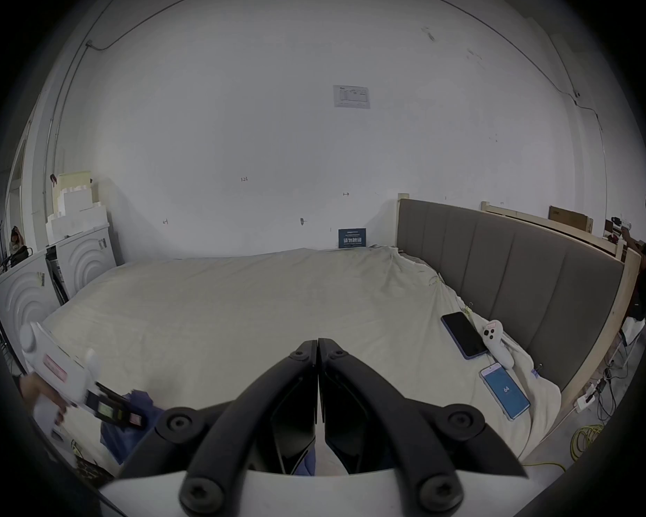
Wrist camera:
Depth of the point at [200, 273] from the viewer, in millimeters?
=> 860
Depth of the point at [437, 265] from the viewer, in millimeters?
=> 718
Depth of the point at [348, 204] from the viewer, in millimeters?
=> 1163
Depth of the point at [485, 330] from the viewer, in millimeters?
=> 362
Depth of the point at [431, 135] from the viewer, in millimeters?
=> 1035
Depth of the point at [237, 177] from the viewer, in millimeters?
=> 1053
